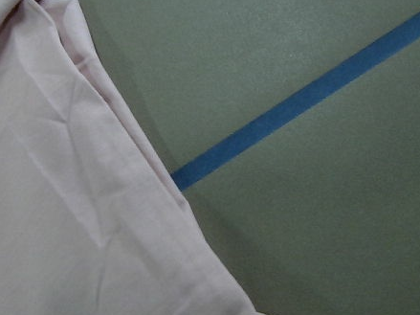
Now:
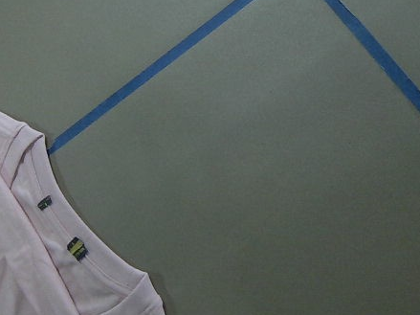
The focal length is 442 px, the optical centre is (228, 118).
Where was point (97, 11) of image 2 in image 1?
[123, 47]
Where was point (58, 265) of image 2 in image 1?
out of view
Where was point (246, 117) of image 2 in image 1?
out of view
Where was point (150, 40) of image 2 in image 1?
[217, 100]
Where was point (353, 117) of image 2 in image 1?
out of view
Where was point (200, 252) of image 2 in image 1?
out of view
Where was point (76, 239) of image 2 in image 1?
out of view
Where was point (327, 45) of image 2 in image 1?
out of view
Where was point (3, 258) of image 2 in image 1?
out of view
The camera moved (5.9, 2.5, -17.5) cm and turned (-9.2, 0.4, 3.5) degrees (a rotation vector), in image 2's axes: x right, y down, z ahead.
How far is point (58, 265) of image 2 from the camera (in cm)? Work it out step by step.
Same point in image 1: out of view, so can't triangulate
Estimated depth ≈ 36.2 cm
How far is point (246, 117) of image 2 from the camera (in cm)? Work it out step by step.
Same point in image 1: out of view, so can't triangulate
Estimated depth ≈ 34.3 cm
